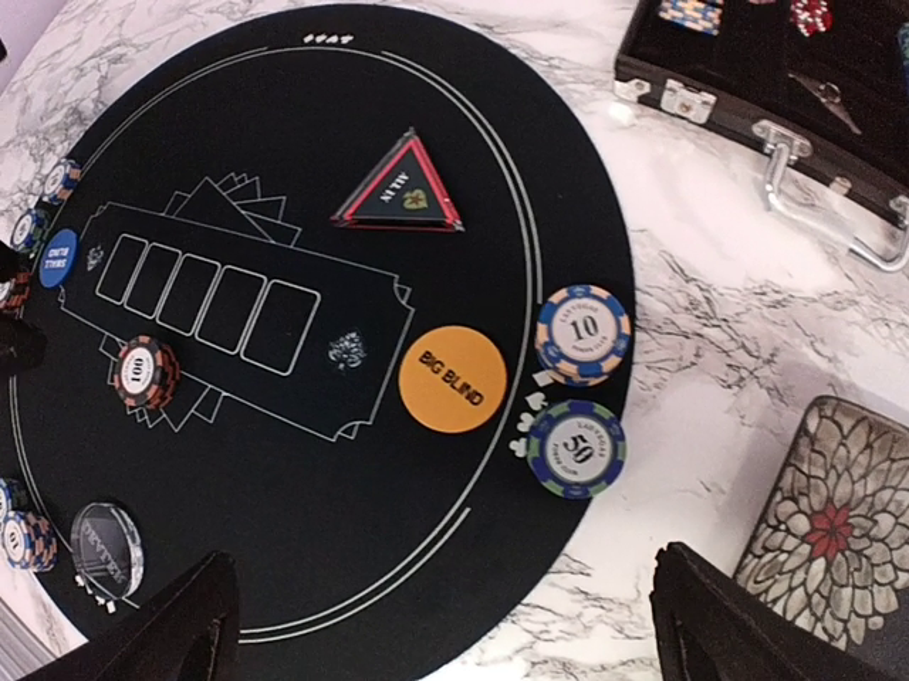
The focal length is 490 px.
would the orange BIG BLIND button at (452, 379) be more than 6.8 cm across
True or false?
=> False
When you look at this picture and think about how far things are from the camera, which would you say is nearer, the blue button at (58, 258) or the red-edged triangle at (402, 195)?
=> red-edged triangle
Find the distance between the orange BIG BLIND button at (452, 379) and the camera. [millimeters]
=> 221
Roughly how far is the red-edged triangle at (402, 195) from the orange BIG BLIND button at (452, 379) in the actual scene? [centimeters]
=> 10.0
